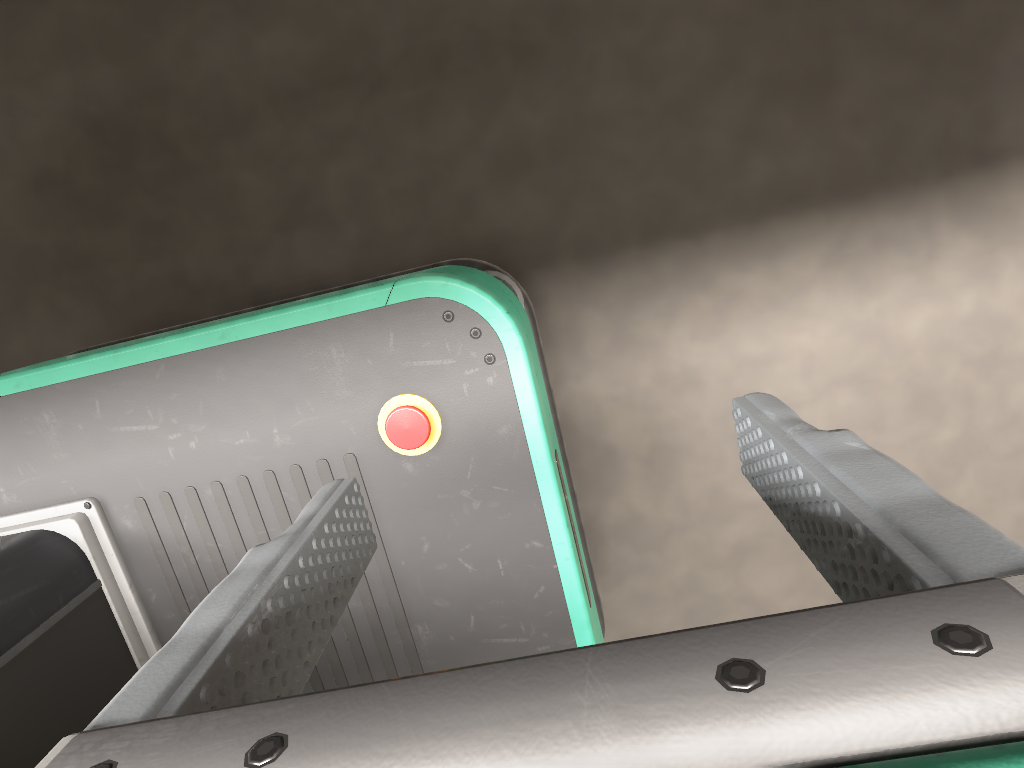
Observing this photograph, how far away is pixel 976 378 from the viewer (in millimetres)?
679

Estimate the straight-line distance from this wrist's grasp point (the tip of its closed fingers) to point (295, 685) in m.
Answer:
0.09

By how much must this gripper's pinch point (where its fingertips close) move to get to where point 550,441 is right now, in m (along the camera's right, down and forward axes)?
(0.020, 0.017, 0.298)

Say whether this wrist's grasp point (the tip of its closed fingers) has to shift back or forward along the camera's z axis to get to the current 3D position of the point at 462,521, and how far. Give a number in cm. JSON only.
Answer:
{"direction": "forward", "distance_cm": 29.7}

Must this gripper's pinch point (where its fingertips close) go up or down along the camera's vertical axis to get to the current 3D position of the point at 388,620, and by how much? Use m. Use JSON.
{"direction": "down", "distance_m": 0.165}

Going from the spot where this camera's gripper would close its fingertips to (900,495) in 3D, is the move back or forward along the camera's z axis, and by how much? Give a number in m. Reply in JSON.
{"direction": "back", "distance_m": 0.078}

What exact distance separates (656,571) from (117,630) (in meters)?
0.56

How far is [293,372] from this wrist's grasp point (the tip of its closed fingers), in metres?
0.33

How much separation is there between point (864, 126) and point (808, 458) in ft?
2.08

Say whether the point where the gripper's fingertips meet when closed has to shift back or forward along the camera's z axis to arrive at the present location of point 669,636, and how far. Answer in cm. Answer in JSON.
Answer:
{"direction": "back", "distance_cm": 11.4}

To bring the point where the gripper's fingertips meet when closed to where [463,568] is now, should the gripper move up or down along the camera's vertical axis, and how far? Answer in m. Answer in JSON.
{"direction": "down", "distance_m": 0.118}

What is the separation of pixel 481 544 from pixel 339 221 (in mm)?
393

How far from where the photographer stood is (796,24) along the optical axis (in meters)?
0.60

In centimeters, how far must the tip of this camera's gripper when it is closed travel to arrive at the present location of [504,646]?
37.2

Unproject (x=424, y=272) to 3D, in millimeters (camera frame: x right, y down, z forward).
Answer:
(-66, -85, 474)

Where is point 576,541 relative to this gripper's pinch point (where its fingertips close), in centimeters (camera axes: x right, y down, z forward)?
(4.3, 10.4, 33.5)

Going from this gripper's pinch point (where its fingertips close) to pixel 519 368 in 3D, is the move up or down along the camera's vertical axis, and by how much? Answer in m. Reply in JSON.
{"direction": "up", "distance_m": 0.038}

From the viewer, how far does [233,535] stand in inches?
19.45

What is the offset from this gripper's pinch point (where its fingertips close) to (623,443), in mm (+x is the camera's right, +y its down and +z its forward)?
(119, 42, 539)

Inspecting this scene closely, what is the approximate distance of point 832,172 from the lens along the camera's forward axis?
0.64 meters
